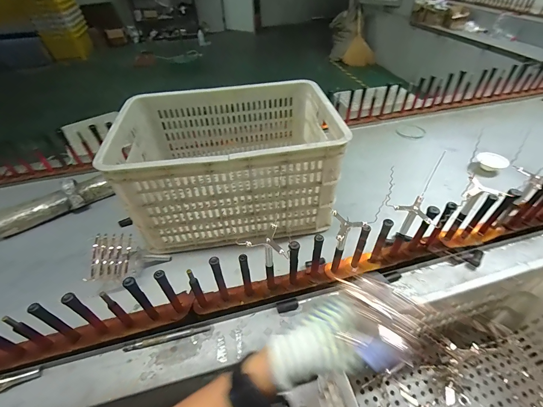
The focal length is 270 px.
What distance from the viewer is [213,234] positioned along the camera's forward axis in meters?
0.737

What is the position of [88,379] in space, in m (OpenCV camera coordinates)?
(-0.358, 0.345, 0.533)

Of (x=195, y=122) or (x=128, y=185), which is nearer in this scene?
(x=128, y=185)

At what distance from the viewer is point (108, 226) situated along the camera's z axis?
82.5 cm

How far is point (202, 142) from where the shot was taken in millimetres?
920

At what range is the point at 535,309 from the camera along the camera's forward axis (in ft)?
2.025

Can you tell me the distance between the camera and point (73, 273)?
0.774 m

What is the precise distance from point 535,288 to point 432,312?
251mm

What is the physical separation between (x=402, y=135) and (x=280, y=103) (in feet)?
1.834

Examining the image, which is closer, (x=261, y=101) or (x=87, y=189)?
(x=261, y=101)

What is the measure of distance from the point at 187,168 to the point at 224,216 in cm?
15.7

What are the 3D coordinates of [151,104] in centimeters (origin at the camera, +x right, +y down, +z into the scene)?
(-35.1, -28.9, 79.8)

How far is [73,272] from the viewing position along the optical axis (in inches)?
30.57

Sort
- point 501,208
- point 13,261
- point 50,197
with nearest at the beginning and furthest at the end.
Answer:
point 501,208 → point 13,261 → point 50,197

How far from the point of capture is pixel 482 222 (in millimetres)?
691

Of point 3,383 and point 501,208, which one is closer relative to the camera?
point 3,383

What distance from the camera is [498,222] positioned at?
0.697 m

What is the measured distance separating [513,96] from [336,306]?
1.558 meters

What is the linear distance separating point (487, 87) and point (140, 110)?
143.6cm

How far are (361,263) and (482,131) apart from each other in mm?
811

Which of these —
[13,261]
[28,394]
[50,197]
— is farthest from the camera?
[50,197]

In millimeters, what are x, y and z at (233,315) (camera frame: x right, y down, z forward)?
(-84, 245, 597)

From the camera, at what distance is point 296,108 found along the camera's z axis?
85.5cm
